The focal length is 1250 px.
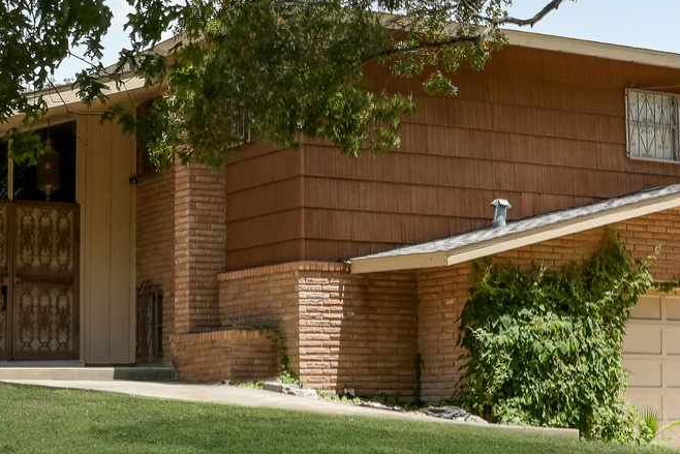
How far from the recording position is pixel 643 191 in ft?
52.5

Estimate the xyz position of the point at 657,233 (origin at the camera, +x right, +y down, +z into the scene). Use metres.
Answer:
(3.84, 0.08, 14.94)

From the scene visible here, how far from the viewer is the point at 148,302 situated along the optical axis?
58.3 feet

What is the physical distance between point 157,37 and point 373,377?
10.4 m

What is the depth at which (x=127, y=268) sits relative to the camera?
59.2 feet

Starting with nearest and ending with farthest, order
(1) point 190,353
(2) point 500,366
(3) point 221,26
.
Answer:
(3) point 221,26 < (2) point 500,366 < (1) point 190,353

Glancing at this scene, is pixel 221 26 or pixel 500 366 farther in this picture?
pixel 500 366

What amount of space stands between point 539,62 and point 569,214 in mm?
3199

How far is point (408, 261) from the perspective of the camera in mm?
14282

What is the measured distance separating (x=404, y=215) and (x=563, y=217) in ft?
7.74

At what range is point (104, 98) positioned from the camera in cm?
629

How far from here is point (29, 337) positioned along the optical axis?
17.3 metres

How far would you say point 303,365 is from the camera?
14.9 meters

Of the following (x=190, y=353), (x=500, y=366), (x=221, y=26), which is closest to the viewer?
(x=221, y=26)

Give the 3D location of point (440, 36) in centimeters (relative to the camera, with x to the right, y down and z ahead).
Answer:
(94, -176, 1154)

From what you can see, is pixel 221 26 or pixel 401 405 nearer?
pixel 221 26

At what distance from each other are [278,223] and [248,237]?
0.82 meters

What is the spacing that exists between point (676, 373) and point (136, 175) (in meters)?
8.08

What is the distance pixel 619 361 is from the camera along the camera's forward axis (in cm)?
1414

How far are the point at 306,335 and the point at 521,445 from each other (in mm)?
5412

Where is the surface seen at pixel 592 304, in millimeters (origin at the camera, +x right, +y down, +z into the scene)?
(2893, 887, 14160)

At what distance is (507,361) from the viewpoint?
13578 millimetres
